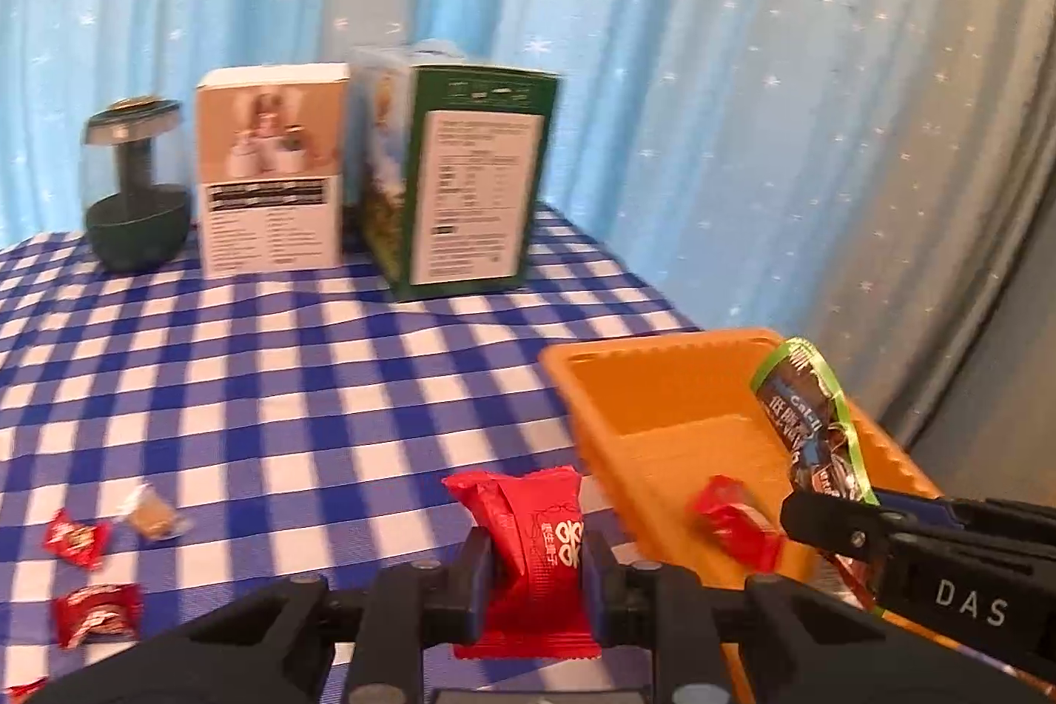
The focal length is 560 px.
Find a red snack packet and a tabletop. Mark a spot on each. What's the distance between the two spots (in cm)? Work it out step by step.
Red snack packet: pixel (536, 541), depth ≈ 14.4 cm
Tabletop: pixel (258, 382), depth ≈ 34.9 cm
Gap in the image plane ≈ 20.1 cm
Depth gap = 34.9 − 14.4 = 20.5 cm
Distance = √(gap in the image plane² + depth gap²) = √(20.1² + 20.5²) = 28.7 cm
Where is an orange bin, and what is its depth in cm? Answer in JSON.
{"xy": [628, 374], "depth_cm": 35.9}
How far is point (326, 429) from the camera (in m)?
0.331
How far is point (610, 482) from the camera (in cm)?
31.2
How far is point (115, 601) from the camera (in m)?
0.199
